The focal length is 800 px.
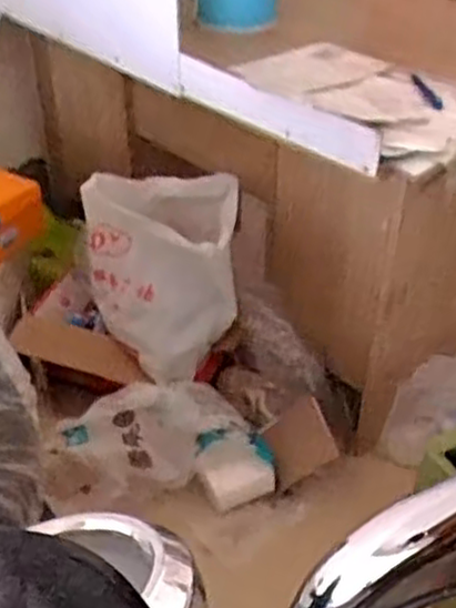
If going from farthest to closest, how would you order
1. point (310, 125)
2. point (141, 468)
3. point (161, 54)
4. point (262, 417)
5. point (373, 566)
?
point (262, 417), point (141, 468), point (161, 54), point (310, 125), point (373, 566)

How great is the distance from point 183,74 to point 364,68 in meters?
0.323

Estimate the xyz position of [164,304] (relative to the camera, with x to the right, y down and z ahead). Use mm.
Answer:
(-122, 2, 1539)

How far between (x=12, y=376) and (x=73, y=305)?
1.037 m

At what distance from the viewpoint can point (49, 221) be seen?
6.345 ft

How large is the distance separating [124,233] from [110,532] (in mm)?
1212

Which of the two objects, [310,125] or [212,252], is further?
[212,252]

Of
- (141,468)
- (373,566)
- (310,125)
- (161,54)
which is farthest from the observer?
(141,468)

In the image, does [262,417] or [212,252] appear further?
[262,417]

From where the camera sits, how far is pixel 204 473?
155.0 cm

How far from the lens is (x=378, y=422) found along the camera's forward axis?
5.361 ft

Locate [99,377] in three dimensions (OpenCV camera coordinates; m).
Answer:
(-0.275, 0.157, 1.692)

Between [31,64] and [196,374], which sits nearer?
[196,374]

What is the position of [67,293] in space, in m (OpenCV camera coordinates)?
(-0.385, -0.025, 1.904)

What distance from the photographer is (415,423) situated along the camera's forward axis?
1.627 metres

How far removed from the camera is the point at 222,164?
1.689 meters

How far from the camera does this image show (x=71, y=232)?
197.5cm

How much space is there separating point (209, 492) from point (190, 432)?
0.126 meters

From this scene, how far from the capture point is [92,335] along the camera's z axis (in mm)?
1709

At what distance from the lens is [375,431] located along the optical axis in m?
1.640

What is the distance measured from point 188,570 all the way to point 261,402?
4.489 feet

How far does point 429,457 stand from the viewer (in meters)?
1.293

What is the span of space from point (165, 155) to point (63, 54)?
0.325 meters
